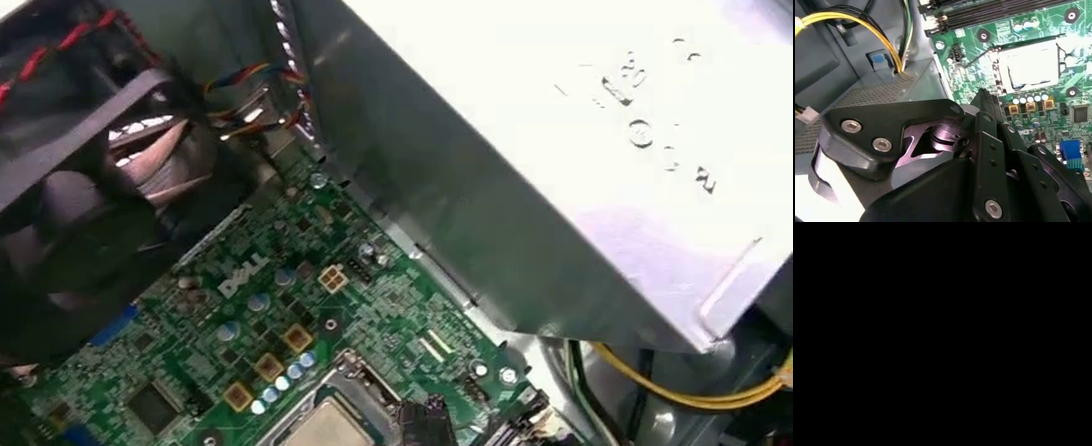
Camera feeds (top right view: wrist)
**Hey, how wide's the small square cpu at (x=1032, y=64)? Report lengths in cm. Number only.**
5.5

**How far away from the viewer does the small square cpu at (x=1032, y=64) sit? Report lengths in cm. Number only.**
20.1

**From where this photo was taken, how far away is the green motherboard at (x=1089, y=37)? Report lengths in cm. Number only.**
18.7

